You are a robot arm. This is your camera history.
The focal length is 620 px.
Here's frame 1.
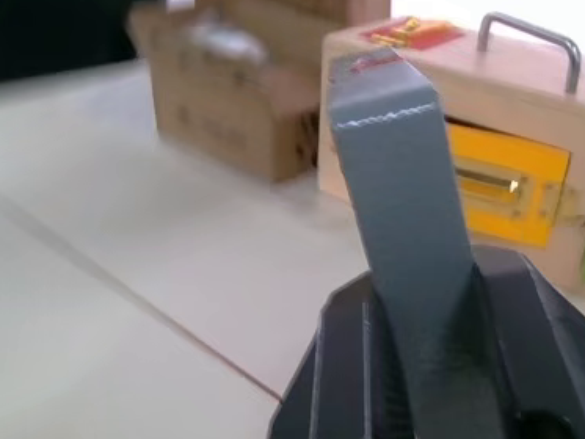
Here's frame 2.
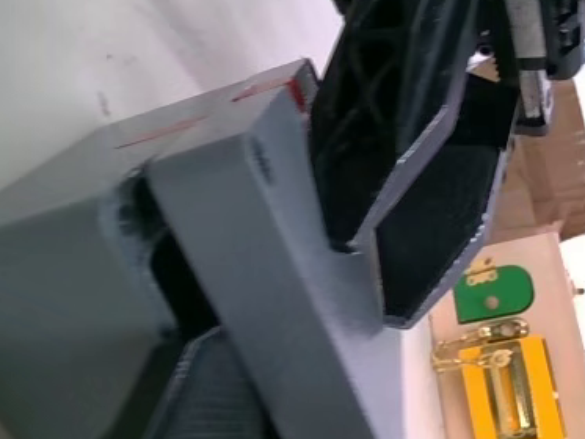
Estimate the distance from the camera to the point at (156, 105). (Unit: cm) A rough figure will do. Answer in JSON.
{"answer_cm": 18}
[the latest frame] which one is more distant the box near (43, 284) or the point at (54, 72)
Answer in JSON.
{"answer": "point at (54, 72)"}
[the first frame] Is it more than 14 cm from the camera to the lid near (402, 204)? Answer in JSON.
{"answer": false}
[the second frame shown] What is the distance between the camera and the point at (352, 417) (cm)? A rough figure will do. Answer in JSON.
{"answer_cm": 10}
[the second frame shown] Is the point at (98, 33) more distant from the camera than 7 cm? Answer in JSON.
{"answer": true}
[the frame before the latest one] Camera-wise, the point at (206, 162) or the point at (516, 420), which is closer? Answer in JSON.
{"answer": "point at (516, 420)"}
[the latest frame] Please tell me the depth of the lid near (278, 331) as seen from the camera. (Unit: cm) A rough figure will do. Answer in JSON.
{"answer_cm": 9}
